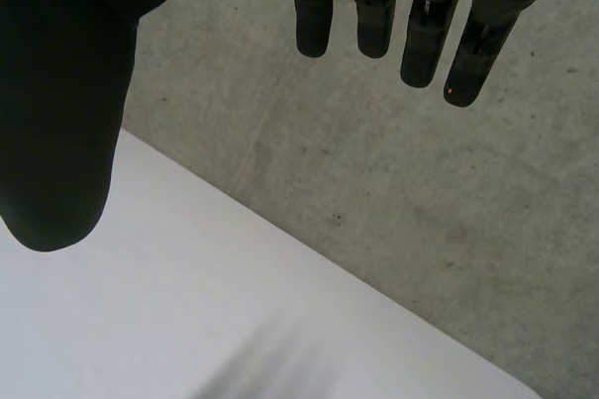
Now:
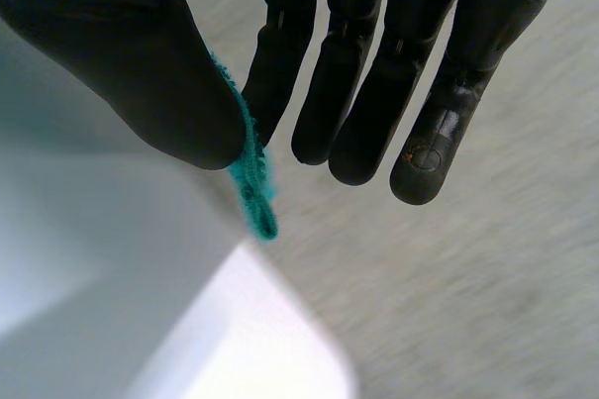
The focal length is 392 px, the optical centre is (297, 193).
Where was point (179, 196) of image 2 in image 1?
[344, 289]
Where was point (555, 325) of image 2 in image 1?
out of view
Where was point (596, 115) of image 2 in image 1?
out of view
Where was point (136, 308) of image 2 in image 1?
[372, 397]
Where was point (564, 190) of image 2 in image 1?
out of view
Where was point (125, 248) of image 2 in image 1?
[340, 350]
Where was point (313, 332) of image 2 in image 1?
[497, 371]
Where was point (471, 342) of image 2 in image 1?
out of view
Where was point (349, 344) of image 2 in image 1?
[536, 373]
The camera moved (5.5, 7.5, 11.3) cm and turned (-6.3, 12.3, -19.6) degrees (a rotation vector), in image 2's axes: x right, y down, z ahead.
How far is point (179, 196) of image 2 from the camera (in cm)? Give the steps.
Same point in image 1: (344, 289)
Lens distortion: small
Without the rotation = (344, 289) rotated by (6.3, -12.3, 19.6) degrees = (234, 241)
Parallax in x = 234 - 179 = 55 px
Pixels from centre = 234 - 297 = -63 px
Depth = (focal length * move right - pixels from centre * move ahead) / parallax = (392 * 5.5 - (-63) * 11.3) / 55 = (2156 - (-711.9)) / 55 = 2867.9 / 55 = 52.1 cm
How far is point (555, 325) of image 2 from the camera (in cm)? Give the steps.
Same point in image 1: out of view, so can't triangulate
Depth by eye ~ 54.3 cm
